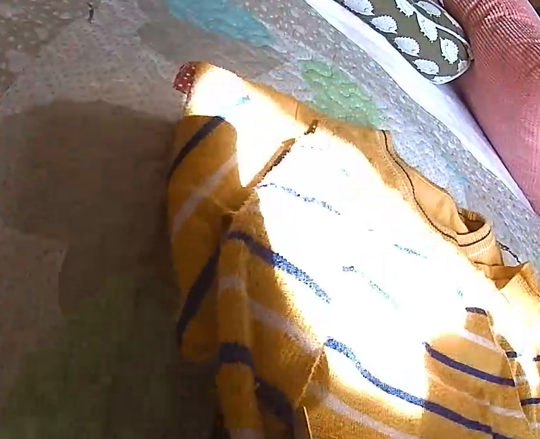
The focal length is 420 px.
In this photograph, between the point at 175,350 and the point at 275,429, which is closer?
the point at 275,429

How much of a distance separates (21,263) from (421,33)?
577mm

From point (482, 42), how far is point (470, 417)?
53.3 centimetres

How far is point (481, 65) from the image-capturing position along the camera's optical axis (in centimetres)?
54.0

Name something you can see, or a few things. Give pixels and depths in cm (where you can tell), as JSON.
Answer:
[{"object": "pink ribbed pillow", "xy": [512, 59], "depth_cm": 46.3}, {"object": "small yellow sweater", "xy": [384, 315]}]

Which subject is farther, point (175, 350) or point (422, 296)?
point (422, 296)

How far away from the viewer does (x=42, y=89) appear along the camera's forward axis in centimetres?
17.9

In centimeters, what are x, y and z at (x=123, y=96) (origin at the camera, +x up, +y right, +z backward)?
(6.9, -7.7, -20.8)

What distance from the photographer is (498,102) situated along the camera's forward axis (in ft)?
1.763

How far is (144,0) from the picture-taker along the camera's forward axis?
0.868ft

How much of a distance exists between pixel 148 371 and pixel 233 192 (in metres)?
0.078

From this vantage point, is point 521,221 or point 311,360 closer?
point 311,360

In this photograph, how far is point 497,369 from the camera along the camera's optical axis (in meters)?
0.237

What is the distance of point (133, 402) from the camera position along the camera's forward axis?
13.7 centimetres

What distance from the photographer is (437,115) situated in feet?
1.719

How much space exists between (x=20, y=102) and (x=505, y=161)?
73.4 cm

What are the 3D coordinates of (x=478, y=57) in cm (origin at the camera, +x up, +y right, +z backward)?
(26.1, 30.8, -53.9)

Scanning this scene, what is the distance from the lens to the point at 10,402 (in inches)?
4.30
